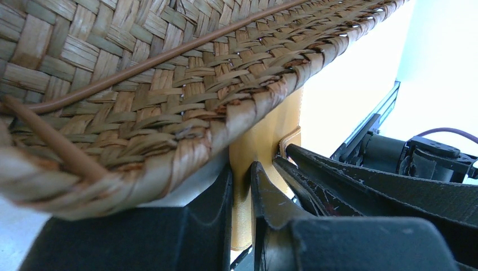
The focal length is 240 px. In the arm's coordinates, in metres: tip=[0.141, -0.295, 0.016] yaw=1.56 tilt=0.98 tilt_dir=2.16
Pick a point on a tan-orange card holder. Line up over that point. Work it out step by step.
Tan-orange card holder: at (264, 141)
Spot straight below the gripper: (243, 167)
Gap right in the picture ~ 0.010 m
Gap up in the picture ~ 0.016 m
Picture right, in the arm's axes = (cos(yaw), sin(yaw)) = (cos(1.56), sin(1.56)) = (0.011, 1.000)
Picture up, in the arm's axes = (-sin(yaw), cos(yaw)) = (-1.000, 0.011)
Move = gap right * picture right + gap up * picture up = 0.010 * (0.011, 1.000) + 0.016 * (-1.000, 0.011) = (-0.016, 0.010) m
Goal = tip + move = (0.141, -0.295) + (-0.016, 0.010) = (0.125, -0.285) m
Length of the move = sqrt((-0.016)**2 + 0.010**2) = 0.019 m
Lined up before the move (within 0.02 m)? 0.019 < 0.02, so yes
